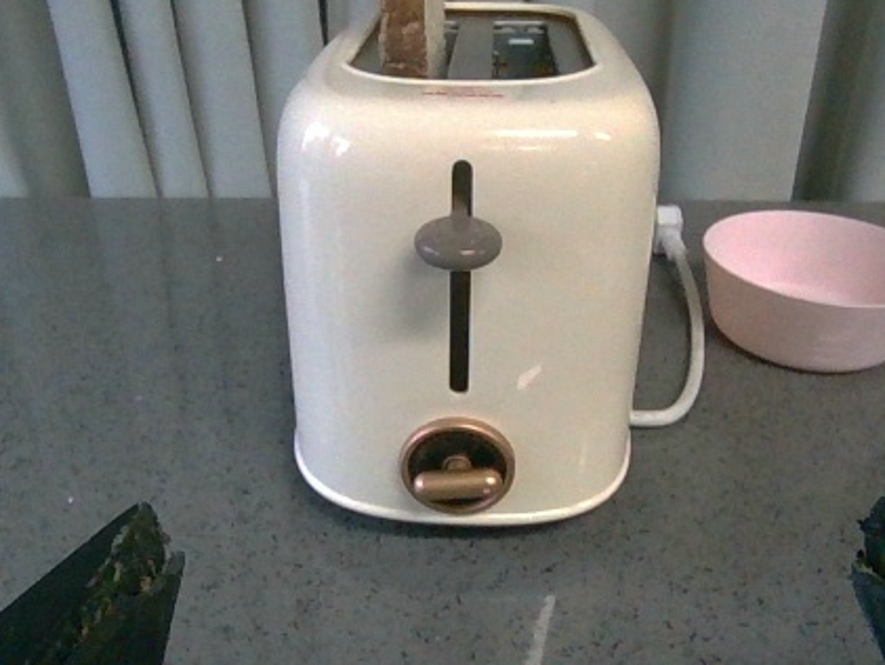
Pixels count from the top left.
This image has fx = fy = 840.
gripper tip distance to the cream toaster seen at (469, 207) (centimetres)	15.4
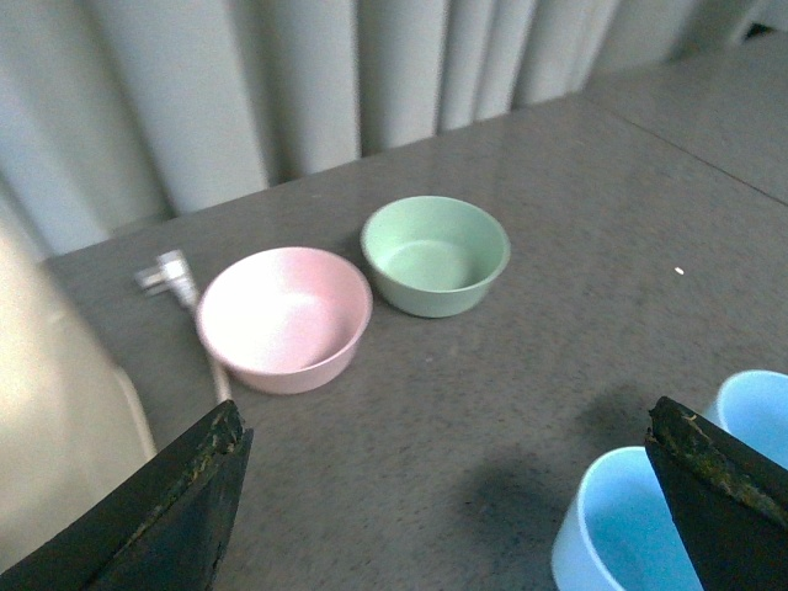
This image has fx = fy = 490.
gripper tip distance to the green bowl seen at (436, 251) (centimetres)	35.2
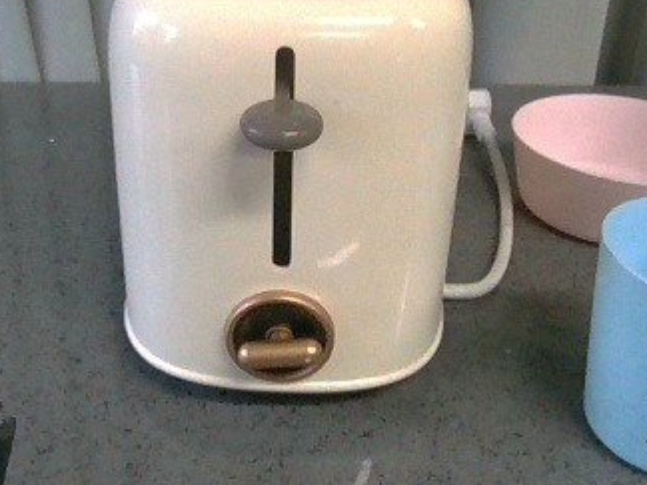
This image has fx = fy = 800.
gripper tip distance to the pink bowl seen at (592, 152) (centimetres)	43.7
